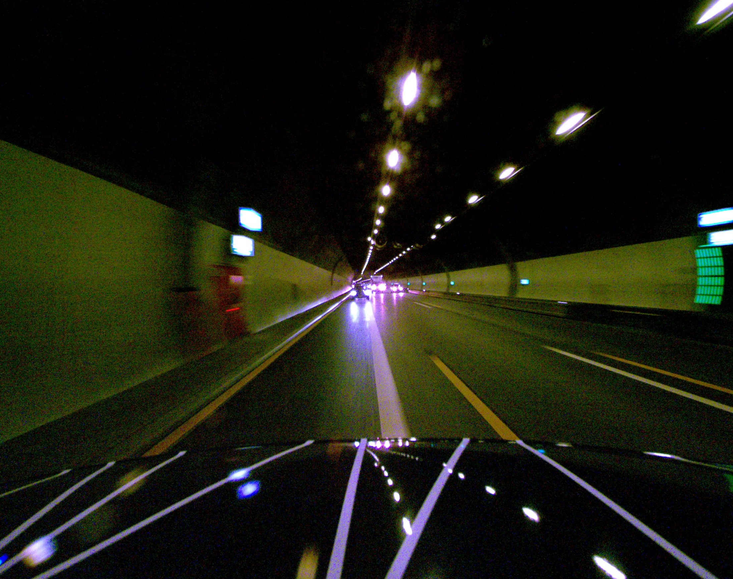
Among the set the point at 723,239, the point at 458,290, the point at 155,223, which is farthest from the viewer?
the point at 458,290

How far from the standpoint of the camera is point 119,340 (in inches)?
178

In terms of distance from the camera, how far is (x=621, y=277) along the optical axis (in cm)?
1537

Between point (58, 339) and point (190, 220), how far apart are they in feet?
10.1

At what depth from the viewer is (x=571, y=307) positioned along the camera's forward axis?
61.6ft

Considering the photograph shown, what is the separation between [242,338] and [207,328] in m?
2.31

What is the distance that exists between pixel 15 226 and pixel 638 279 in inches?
791

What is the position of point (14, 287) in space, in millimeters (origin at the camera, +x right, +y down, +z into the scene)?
(-3828, -25, 3259)

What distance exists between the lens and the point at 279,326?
11.8 meters

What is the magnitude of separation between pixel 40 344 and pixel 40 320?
0.28 m

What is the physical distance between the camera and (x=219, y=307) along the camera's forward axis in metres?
7.84

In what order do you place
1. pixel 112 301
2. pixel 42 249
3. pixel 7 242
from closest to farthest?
pixel 7 242 < pixel 42 249 < pixel 112 301

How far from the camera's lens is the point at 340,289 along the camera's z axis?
158 feet

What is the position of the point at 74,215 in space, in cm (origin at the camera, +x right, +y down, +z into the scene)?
(-378, -95, 388)

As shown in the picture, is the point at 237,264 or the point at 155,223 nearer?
the point at 155,223

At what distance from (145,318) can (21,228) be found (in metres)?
2.17

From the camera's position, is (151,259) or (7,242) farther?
(151,259)

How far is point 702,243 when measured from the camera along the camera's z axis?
1142cm

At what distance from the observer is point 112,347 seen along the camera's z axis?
439 cm

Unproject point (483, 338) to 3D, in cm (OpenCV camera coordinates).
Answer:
(370, 155, 960)

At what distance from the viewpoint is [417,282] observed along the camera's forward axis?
72169 millimetres

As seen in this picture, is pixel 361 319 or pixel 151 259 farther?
pixel 361 319

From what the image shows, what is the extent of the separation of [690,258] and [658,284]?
71.8 inches
